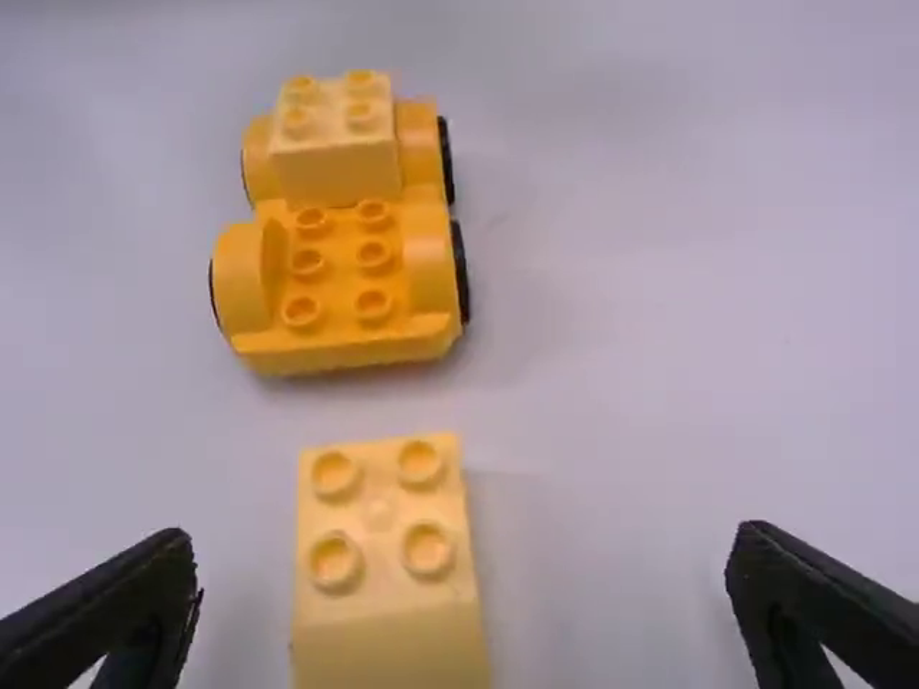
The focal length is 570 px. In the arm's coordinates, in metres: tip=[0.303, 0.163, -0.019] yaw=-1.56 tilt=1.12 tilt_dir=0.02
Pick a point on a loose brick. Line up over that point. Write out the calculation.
Loose brick: at (389, 632)
Spot straight below the gripper: (465, 561)
Error right in the image ≈ -0.012 m
Error up in the image ≈ -0.011 m
Image right, in the arm's axes = (cos(yaw), sin(yaw)) = (cos(-1.56), sin(-1.56)) = (0.011, -1.000)
Image up, in the arm's axes = (-sin(yaw), cos(yaw)) = (1.000, 0.011)
Move = error right * image right + error up * image up = -0.012 * (0.011, -1.000) + (-0.011) * (1.000, 0.011) = (-0.011, 0.012) m
Goal = tip + move = (0.303, 0.163) + (-0.011, 0.012) = (0.292, 0.175) m
Length of the move = sqrt((-0.011)^2 + 0.012^2) = 0.016 m
Lined up already (within 0.02 m)? 0.016 < 0.02, so yes
